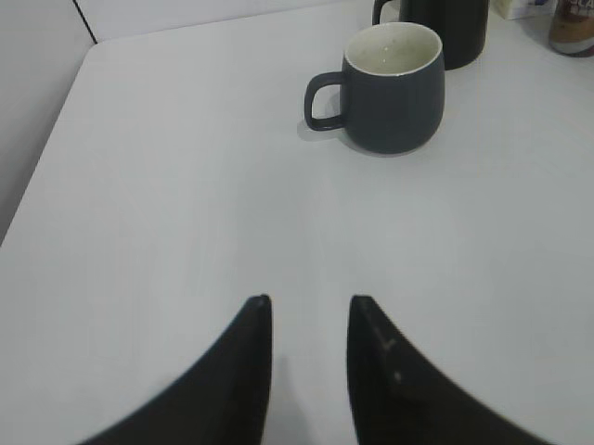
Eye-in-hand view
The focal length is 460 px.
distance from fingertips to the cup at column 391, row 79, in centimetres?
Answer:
27.8
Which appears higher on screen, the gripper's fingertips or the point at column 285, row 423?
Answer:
the gripper's fingertips
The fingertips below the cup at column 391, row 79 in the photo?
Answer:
yes
